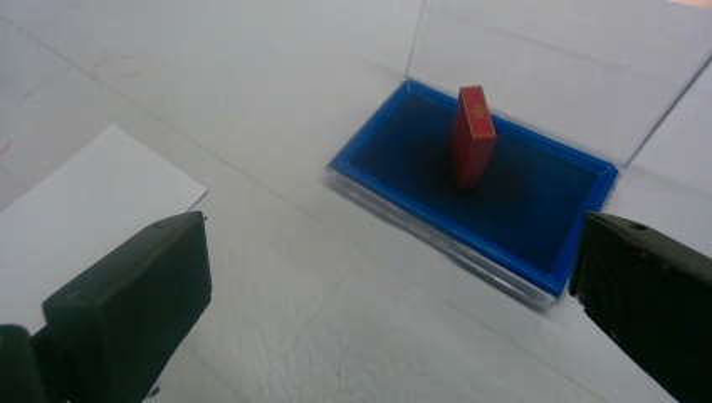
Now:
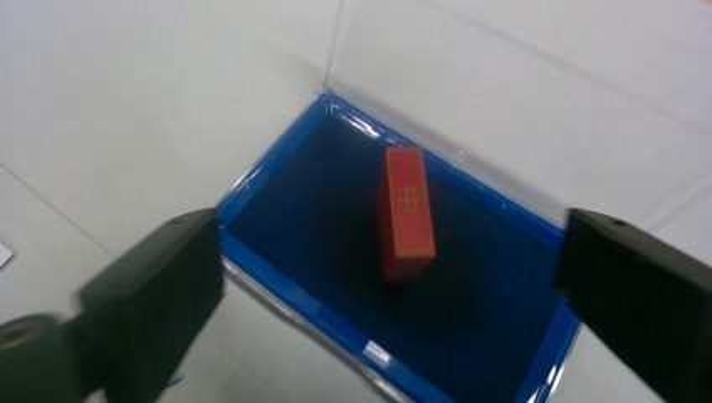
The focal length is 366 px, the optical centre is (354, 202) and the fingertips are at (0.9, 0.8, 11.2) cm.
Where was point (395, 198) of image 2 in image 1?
[468, 110]
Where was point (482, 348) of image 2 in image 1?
[532, 225]
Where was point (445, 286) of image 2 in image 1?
[502, 189]
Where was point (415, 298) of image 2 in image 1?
[481, 197]
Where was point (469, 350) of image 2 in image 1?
[522, 226]
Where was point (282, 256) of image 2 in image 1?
[388, 176]
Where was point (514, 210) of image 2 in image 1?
[547, 142]
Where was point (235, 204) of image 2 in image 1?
[353, 147]
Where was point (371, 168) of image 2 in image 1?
[444, 124]
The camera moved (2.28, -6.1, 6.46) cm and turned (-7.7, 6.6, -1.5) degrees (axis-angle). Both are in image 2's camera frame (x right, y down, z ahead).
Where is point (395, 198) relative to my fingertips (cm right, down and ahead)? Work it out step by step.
Same point in image 1: (468, 110)
Lens distortion: small
Corrected for the turn = (468, 110) rotated by (7.7, -6.6, 1.5) degrees = (430, 62)
Shift in y = 62 − 198 = -136 px
Pixels from centre = 62 − 202 = -140 px
Depth = (focal length × move down − pixels from centre × move ahead) ÷ shift = (366 × (-6.1) − (-140) × 6.46) ÷ (-136) = (-2232.6 − (-904.4)) ÷ (-136) = -1328.2 ÷ (-136) = 9.8 cm
Right of the camera = (x − centre x) × depth ÷ focal length = (395 − 354) × 9.8 ÷ 366 = 1.1 cm
Down from the camera = (y − centre y) × depth ÷ focal length = (198 − 202) × 9.8 ÷ 366 = -0.1 cm
Offset = (right, down, depth) − fingertips = (1.1, -0.1, 9.8) − (0.9, 0.8, 11.2) = (0.2, -0.9, -1.4) cm
Would the fingertips close on that exact spot? maybe
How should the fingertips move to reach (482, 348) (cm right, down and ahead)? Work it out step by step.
Same point in image 1: (532, 225)
Lens distortion: small
Corrected for the turn = (532, 225) rotated by (7.7, -6.6, 1.5) degrees = (482, 180)
Shift in y = 180 − 348 = -168 px
Pixels from centre = 180 − 202 = -22 px
Depth = (focal length × move down − pixels from centre × move ahead) ÷ shift = (366 × (-6.1) − (-22) × 6.46) ÷ (-168) = (-2232.6 − (-142.12)) ÷ (-168) = -2090.48 ÷ (-168) = 12.4 cm
Right of the camera = (x − centre x) × depth ÷ focal length = (482 − 354) × 12.4 ÷ 366 = 4.3 cm
Down from the camera = (y − centre y) × depth ÷ focal length = (348 − 202) × 12.4 ÷ 366 = 4.9 cm
Offset = (right, down, depth) − fingertips = (4.3, 4.9, 12.4) − (0.9, 0.8, 11.2) = (3.4, 4.1, 1.2) cm
Would the fingertips close on that exact spot? no
